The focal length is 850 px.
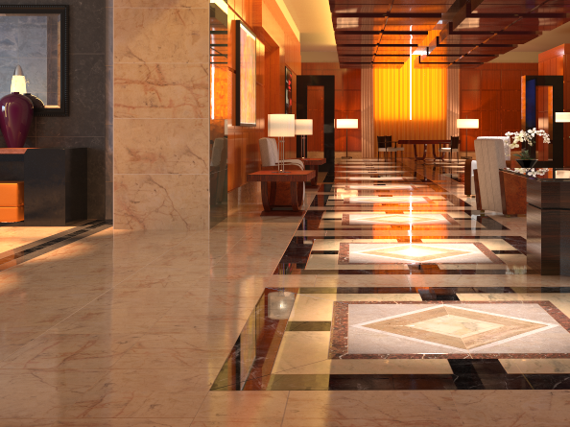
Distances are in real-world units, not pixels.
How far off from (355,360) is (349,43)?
1801 centimetres

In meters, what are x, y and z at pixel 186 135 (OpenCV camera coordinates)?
(-1.06, -0.84, 9.25)

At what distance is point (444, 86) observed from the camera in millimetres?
32699

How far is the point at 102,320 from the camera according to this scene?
4971mm

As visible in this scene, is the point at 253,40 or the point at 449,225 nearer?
the point at 449,225

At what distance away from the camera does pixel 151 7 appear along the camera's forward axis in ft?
30.0

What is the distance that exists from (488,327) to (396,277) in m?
1.62

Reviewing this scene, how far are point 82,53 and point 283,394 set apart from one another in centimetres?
767

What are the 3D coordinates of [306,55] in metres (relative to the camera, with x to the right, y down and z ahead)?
(0.83, -6.22, 33.13)

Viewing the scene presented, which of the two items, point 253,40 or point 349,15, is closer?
point 253,40

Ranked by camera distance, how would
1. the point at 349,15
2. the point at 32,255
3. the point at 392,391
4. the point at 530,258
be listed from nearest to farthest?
the point at 392,391 < the point at 530,258 < the point at 32,255 < the point at 349,15

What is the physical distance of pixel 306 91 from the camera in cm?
2172

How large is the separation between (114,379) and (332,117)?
1831 centimetres

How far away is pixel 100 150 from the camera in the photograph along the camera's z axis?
34.1 ft

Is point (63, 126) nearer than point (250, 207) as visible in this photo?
Yes

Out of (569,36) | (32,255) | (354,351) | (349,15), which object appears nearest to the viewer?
(354,351)

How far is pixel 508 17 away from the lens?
16113 millimetres

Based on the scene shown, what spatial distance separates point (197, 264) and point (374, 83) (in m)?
26.9

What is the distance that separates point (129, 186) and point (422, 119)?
81.3ft

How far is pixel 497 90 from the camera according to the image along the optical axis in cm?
3264

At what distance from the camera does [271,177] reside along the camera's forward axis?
1031cm

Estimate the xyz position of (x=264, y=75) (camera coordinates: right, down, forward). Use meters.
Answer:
(-0.38, -2.51, 15.39)

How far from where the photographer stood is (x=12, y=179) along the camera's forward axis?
10.5 m
